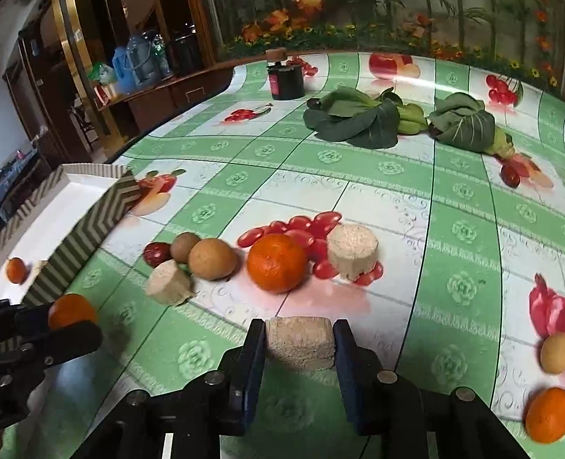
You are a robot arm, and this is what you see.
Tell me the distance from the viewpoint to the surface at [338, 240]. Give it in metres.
0.142
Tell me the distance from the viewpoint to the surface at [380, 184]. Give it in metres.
0.203
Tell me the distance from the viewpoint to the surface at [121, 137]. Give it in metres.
1.741
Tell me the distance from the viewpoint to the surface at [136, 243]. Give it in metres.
0.203
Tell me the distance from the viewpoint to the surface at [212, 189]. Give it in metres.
0.236
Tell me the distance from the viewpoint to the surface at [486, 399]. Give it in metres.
0.080
